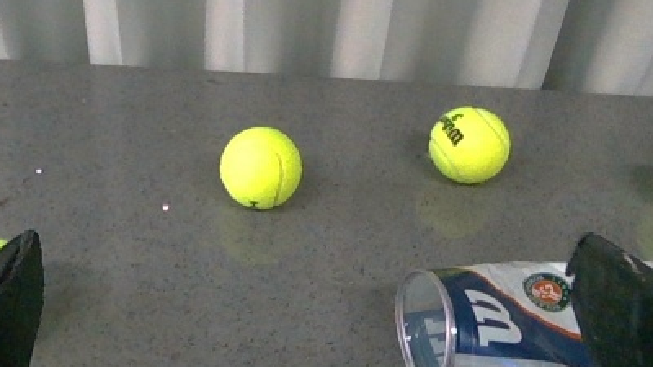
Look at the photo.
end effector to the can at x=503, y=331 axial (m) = 0.18
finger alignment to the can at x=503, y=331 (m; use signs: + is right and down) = (0.14, 0.21)
